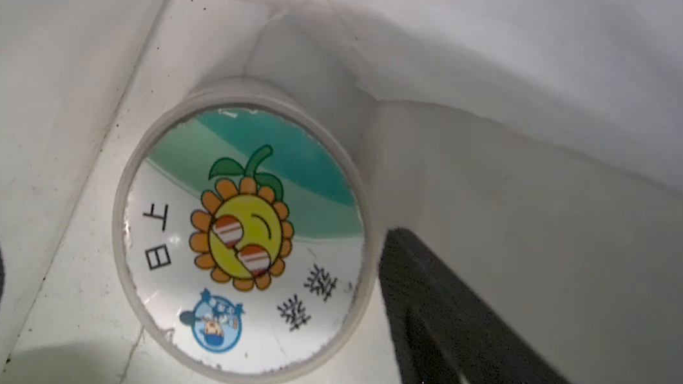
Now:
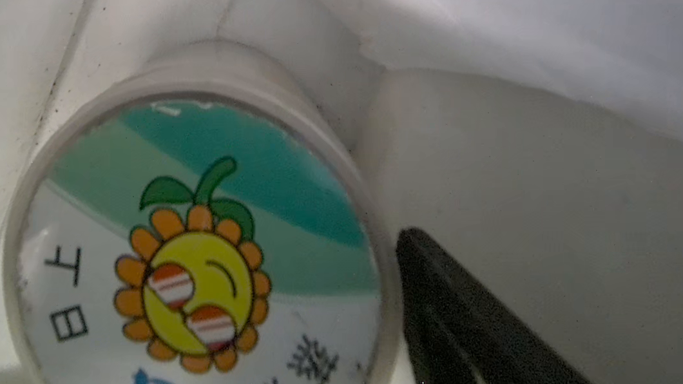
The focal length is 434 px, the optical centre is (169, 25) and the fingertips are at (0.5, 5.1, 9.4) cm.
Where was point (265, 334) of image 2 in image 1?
[289, 263]
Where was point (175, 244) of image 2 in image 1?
[231, 203]
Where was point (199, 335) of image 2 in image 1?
[246, 264]
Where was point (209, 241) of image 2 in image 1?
[254, 201]
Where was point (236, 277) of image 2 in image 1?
[271, 225]
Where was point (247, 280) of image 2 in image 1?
[278, 227]
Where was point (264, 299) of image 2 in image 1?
[289, 240]
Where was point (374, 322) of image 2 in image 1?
[360, 255]
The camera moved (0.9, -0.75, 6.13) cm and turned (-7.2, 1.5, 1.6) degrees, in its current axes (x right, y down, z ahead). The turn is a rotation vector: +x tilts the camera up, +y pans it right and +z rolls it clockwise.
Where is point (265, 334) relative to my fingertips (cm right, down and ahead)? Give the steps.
Match in image 1: (289, 263)
Lens distortion: small
Corrected for the turn = (289, 263) rotated by (7.2, -1.5, -1.6) degrees = (276, 192)
Disparity in y = 192 − 334 = -142 px
Pixels from centre = 192 − 25 = 167 px
Depth = (focal length × move down − pixels from centre × move ahead) ÷ disparity = (434 × (-0.75) − 167 × 6.13) ÷ (-142) = (-325.5 − 1023.71) ÷ (-142) = -1349.21 ÷ (-142) = 9.5 cm
Right of the camera ≈ 2.1 cm
Down from the camera ≈ 6.3 cm
From the fingertips = (right, down, depth) − fingertips = (2.1, 6.3, 9.5) − (0.5, 5.1, 9.4) = (1.6, 1.2, 0.1) cm
Between the fingers? maybe
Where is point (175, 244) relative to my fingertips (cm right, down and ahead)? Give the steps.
Match in image 1: (231, 203)
Lens distortion: small
Corrected for the turn = (231, 203) rotated by (7.2, -1.5, -1.6) degrees = (221, 140)
Disparity in y = 140 − 244 = -104 px
Pixels from centre = 140 − 25 = 115 px
Depth = (focal length × move down − pixels from centre × move ahead) ÷ disparity = (434 × (-0.75) − 115 × 6.13) ÷ (-104) = (-325.5 − 704.95) ÷ (-104) = -1030.45 ÷ (-104) = 9.9 cm
Right of the camera ≈ 0.1 cm
Down from the camera ≈ 4.7 cm
From the fingertips = (right, down, depth) − fingertips = (0.1, 4.7, 9.9) − (0.5, 5.1, 9.4) = (-0.4, -0.4, 0.5) cm
Between the fingers? maybe
